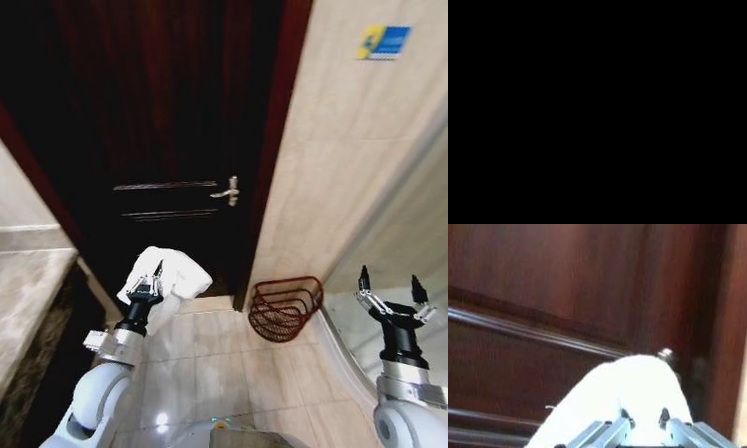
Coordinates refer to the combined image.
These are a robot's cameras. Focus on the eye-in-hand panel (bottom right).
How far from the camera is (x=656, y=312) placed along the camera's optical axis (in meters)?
0.64

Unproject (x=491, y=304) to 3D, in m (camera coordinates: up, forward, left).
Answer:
(0.047, 0.567, 0.203)

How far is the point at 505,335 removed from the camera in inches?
22.48

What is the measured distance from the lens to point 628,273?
0.62 m

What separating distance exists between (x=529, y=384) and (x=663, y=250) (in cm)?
36.8

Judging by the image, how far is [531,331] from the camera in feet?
1.91

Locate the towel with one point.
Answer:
(576,409)

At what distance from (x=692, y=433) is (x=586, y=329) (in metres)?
0.47

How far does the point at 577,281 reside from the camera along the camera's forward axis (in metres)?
0.60

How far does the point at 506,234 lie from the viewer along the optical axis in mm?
567

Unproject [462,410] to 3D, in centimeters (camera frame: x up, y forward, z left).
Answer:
(-10.5, 56.2, 25.0)

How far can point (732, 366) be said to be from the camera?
55.9 centimetres

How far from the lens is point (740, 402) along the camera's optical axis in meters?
0.58

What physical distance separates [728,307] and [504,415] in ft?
1.58

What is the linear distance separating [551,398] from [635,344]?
20.2 centimetres
